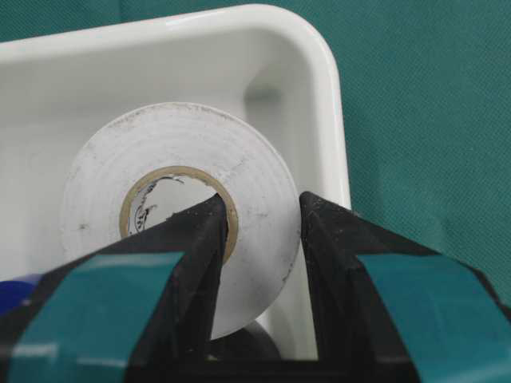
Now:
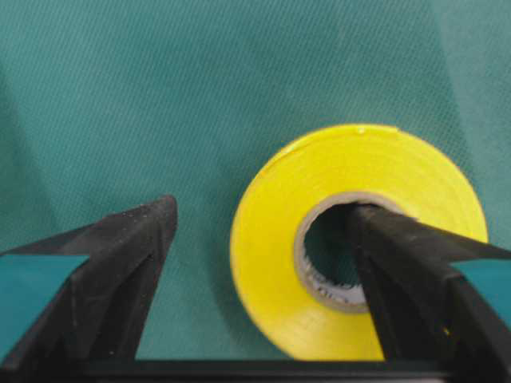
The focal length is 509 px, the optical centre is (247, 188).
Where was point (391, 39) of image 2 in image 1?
out of view
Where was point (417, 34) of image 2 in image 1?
out of view
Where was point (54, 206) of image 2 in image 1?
out of view
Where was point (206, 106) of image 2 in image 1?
out of view
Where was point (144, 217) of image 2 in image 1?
on the gripper
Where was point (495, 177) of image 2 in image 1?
out of view
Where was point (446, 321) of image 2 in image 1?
on the gripper
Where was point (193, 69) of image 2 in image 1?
out of view
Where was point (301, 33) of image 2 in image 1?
out of view
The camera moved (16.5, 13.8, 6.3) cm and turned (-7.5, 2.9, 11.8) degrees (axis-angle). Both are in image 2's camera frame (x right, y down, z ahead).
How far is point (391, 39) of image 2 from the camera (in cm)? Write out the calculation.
In image 1: out of view, so can't triangulate
Depth by eye ≈ 15.6 cm
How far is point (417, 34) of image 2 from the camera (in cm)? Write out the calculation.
In image 1: out of view, so can't triangulate
Depth by eye ≈ 15.5 cm
